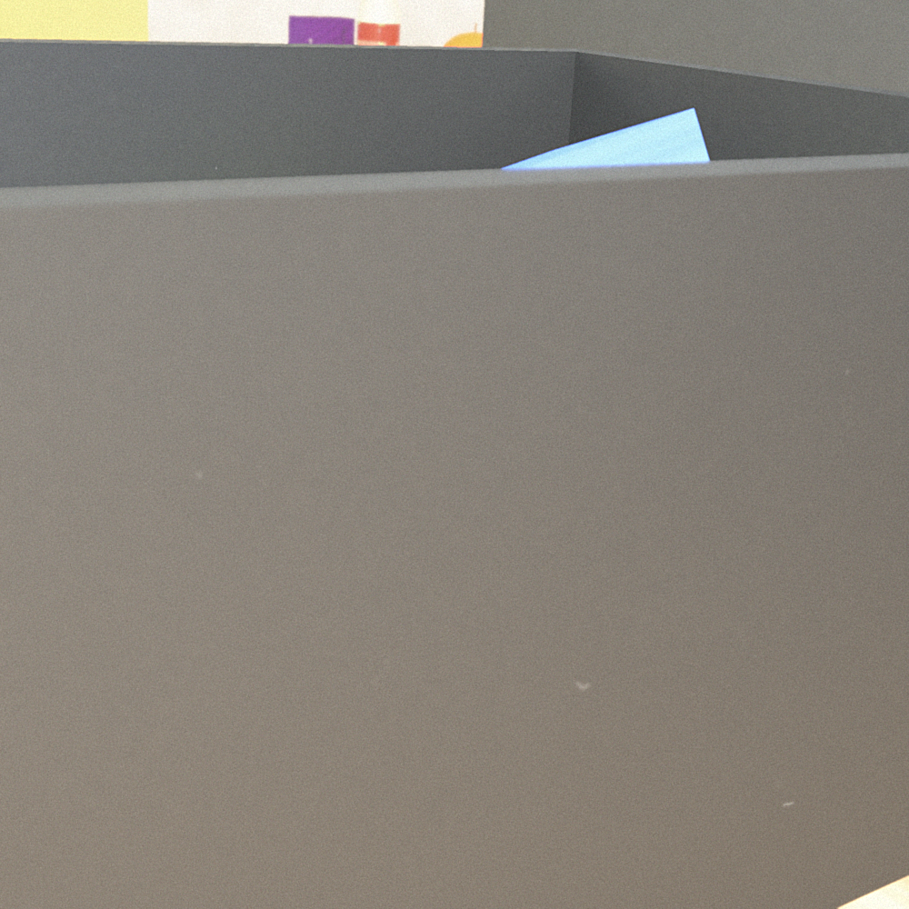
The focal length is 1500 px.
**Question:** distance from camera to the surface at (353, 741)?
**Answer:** 17.2 cm.

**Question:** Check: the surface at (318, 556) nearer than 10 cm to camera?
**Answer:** No.

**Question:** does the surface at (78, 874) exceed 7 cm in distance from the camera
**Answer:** Yes.

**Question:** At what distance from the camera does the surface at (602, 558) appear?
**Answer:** 18.7 cm.

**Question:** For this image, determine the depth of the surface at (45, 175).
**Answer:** 32.7 cm.

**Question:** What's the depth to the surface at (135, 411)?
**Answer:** 14.4 cm.

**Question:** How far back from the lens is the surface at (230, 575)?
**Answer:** 15.6 cm.

